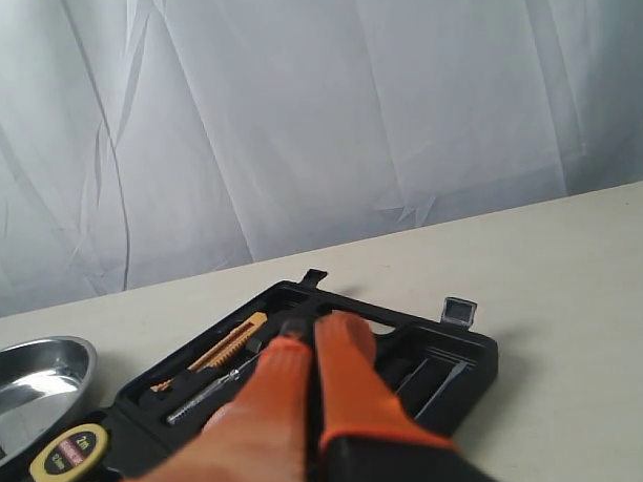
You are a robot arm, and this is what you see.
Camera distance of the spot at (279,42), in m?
0.672 metres.

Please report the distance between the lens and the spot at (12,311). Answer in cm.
Looks like 84.4 centimetres.

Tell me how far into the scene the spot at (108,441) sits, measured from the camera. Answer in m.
Around 0.412 metres.

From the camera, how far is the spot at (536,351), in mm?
It's roughly 427 millimetres from the lens.

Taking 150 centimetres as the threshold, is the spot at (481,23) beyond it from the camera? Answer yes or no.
No.

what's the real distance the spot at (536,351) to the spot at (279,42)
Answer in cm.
They're about 48.4 centimetres apart.

